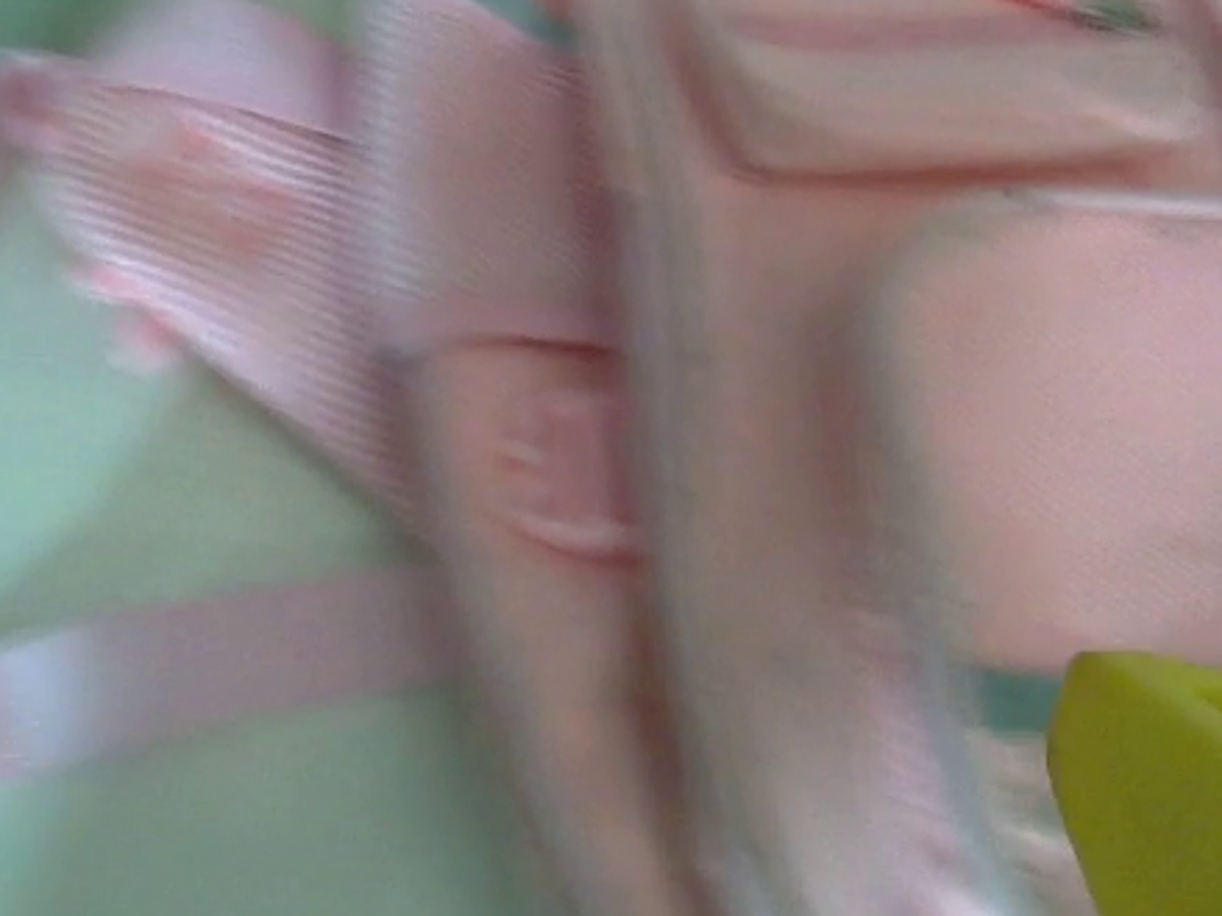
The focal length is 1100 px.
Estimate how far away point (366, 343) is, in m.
0.248
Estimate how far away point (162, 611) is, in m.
0.230
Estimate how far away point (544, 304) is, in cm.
23.5
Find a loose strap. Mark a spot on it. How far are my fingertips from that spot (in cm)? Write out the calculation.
Where the fingertips would meet: pixel (504, 714), depth ≈ 9.4 cm
Loose strap: pixel (193, 658), depth ≈ 22.8 cm
Forward = object depth - fingertip depth = 22.8 - 9.4 = 13.4 cm
Right of the fingertips ≈ -6.3 cm
Down from the fingertips ≈ 3.8 cm
Total distance = sqrt(forward^2 + right^2 + down^2) = sqrt(13.4^2 + (-6.3)^2 + 3.8^2) = 15.3 cm
